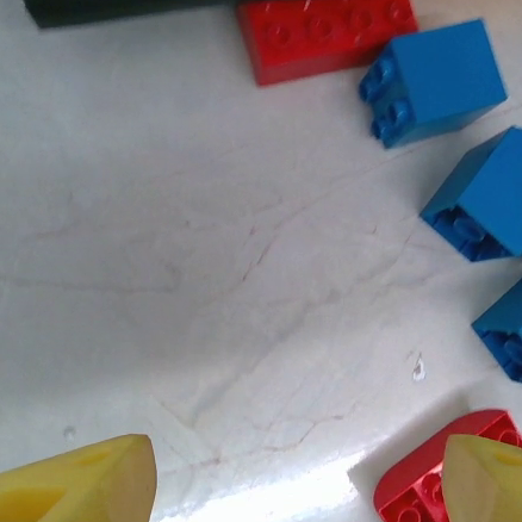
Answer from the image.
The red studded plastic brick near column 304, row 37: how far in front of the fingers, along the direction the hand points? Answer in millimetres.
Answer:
124 mm
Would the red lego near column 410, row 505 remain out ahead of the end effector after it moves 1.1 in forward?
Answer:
Yes
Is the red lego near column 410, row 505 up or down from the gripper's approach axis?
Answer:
Down
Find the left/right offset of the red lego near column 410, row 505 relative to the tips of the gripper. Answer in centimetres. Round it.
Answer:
Right 4 cm
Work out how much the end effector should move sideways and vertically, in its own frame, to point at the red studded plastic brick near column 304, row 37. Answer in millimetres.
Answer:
Right 3 mm and up 79 mm
